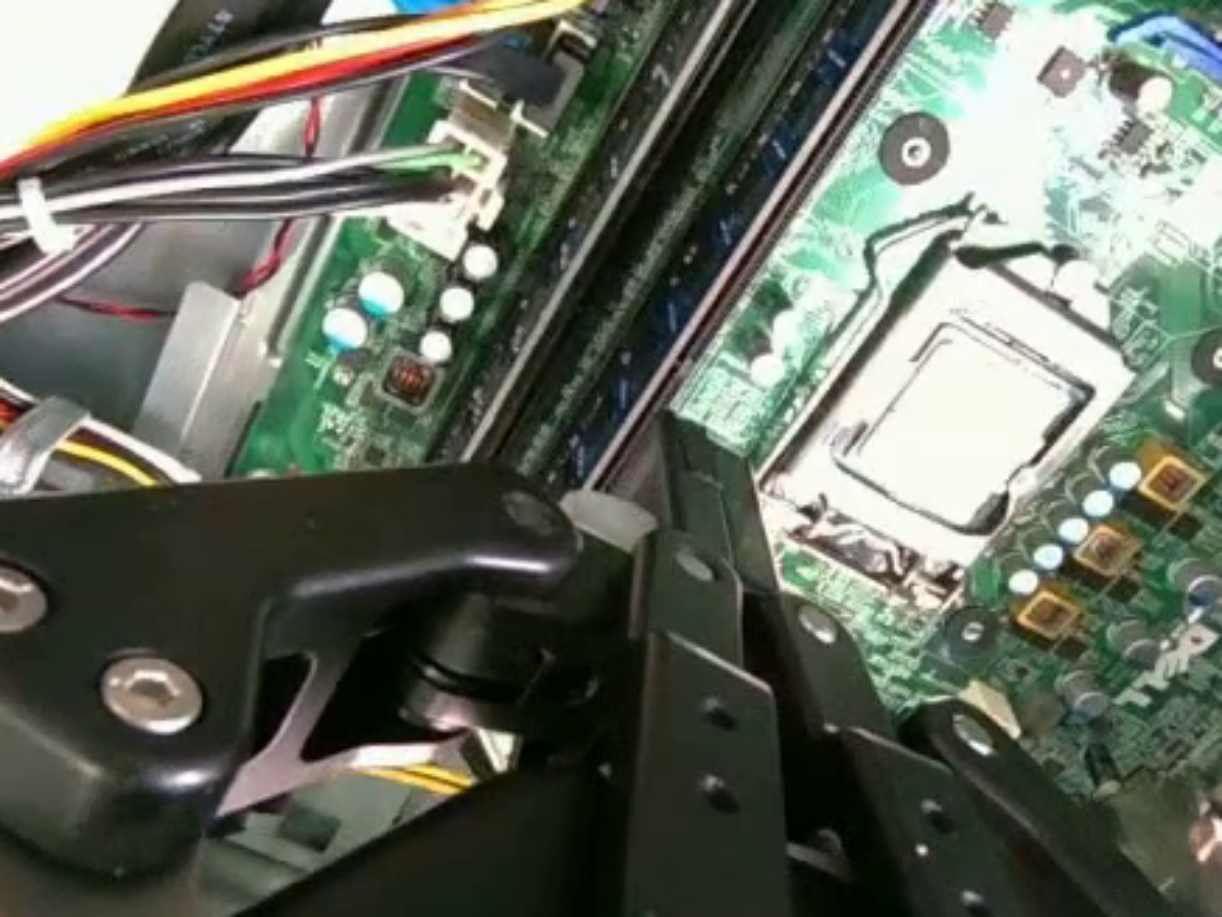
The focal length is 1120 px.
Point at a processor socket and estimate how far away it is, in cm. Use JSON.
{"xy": [945, 416], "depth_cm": 21.0}
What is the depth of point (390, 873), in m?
0.073
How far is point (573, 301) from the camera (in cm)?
19.5
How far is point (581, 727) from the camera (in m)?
0.106
